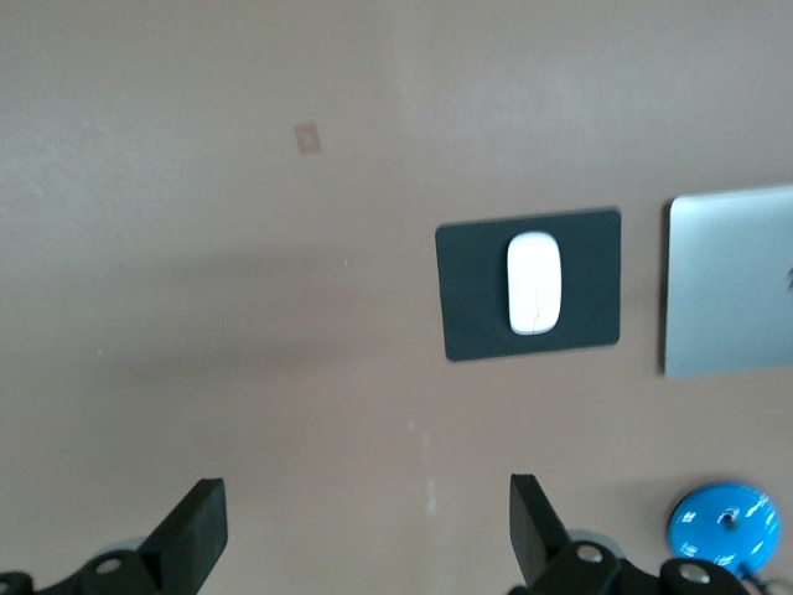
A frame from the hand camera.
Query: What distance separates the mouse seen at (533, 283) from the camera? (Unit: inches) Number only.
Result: 21.0
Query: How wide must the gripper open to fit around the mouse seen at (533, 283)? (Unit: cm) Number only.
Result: 6.1
